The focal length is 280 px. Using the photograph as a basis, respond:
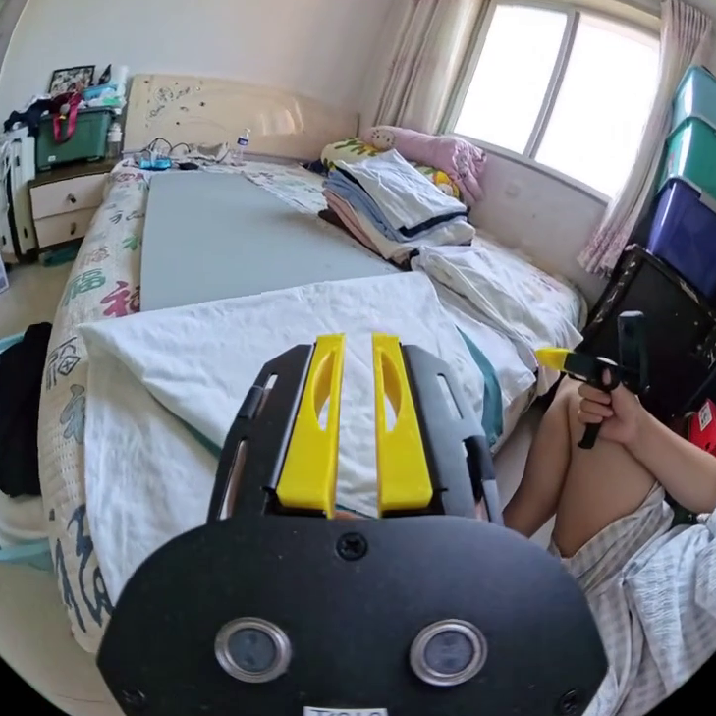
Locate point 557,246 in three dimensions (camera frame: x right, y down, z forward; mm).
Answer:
(1115, -594, 1206)

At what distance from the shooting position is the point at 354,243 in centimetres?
61.7

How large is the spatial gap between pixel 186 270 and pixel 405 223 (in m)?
0.47

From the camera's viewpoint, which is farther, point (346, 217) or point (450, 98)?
point (450, 98)

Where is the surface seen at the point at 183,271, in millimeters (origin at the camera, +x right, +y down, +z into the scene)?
(-257, -121, 342)

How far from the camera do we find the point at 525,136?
3.976 ft

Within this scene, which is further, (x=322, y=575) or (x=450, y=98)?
(x=450, y=98)

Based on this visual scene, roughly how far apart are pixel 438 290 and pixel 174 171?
1302 millimetres

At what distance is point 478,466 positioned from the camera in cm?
7.0

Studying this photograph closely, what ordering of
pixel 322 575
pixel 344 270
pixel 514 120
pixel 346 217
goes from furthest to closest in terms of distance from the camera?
pixel 514 120, pixel 346 217, pixel 344 270, pixel 322 575

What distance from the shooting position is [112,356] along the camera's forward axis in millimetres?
197

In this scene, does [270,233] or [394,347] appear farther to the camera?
[270,233]

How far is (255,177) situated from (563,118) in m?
1.88

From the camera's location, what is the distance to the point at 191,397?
0.682 feet

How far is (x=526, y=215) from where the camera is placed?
1277 mm

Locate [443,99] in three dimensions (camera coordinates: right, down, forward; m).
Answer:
(0.619, -1.814, 1.348)

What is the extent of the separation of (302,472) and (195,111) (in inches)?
85.03

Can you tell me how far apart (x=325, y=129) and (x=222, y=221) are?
78.80 inches

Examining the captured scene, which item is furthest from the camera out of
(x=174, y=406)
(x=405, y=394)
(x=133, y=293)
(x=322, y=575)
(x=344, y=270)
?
(x=344, y=270)

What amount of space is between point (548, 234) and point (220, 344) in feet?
5.52

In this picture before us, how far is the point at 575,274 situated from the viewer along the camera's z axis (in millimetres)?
1176

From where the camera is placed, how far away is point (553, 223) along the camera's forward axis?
1182 millimetres

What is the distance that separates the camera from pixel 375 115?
166.3 cm
